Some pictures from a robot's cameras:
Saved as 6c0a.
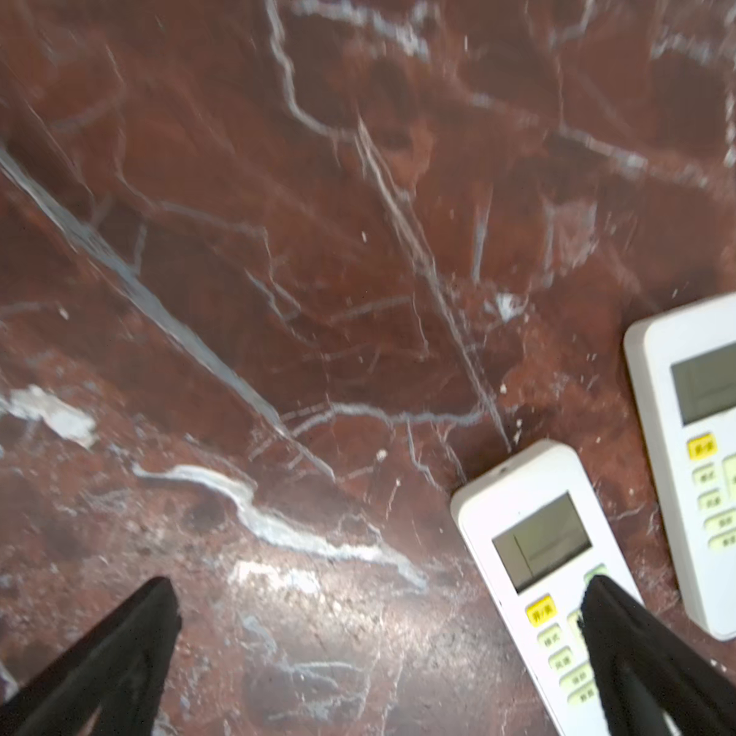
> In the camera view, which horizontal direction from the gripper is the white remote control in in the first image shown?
Right
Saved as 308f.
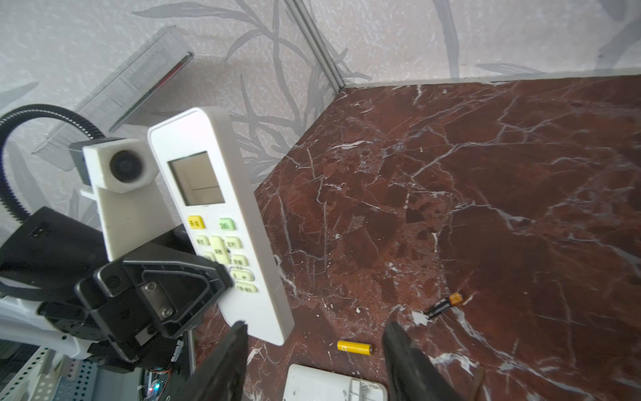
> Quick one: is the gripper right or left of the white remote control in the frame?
Right
